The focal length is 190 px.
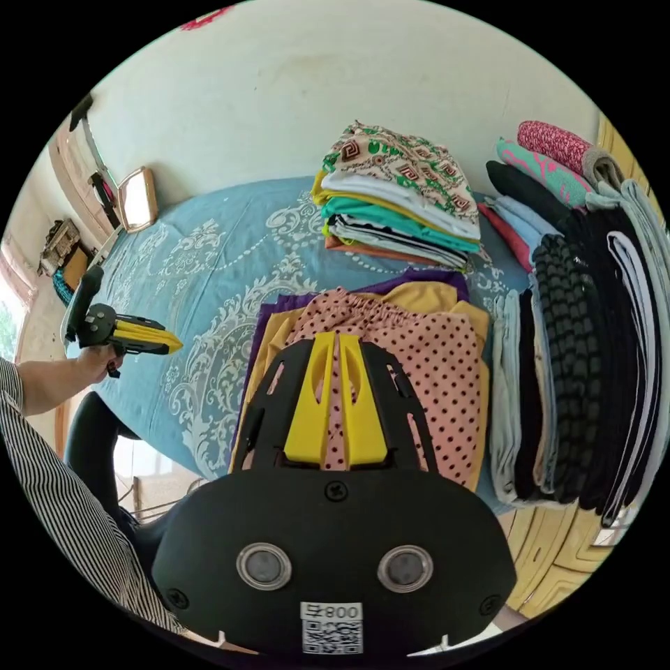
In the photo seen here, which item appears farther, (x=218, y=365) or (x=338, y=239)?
(x=338, y=239)

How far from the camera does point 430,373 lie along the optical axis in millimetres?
283

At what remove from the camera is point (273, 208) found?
0.602 m

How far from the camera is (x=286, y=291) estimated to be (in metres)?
0.431

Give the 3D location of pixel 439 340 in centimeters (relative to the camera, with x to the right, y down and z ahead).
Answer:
(16.6, -0.1, 28.9)

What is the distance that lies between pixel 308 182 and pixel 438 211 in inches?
25.51

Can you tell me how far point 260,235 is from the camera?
53.7 centimetres

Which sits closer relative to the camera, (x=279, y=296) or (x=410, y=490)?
(x=410, y=490)

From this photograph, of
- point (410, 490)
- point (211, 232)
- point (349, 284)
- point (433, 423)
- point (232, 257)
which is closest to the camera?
point (410, 490)

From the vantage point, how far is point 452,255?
0.381 metres

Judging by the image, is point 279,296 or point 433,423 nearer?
point 433,423

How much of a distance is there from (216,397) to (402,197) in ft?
1.713

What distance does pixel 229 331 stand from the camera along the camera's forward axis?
1.313ft

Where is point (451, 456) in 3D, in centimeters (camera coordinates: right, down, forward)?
(15.9, 15.7, 21.4)

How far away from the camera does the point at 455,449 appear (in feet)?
0.709

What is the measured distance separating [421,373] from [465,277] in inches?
12.62

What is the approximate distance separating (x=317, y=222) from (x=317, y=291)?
0.923 feet

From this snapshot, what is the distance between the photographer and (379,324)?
33.1 cm

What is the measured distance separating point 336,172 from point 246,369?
16.21 inches

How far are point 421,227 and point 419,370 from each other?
11.56 inches

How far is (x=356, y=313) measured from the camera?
13.41 inches

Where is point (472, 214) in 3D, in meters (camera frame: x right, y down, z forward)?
(0.282, -0.260, 0.293)

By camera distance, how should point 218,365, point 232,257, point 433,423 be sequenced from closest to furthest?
point 433,423, point 218,365, point 232,257
